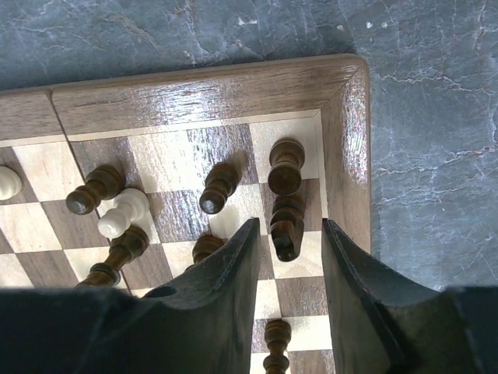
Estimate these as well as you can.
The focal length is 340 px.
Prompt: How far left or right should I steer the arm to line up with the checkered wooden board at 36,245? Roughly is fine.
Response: About 14cm to the left, I think.

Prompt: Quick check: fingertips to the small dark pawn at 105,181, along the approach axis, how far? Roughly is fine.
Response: Approx. 2cm.

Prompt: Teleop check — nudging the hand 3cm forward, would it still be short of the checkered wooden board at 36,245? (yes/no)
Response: no

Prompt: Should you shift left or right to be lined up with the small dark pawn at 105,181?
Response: The answer is left.

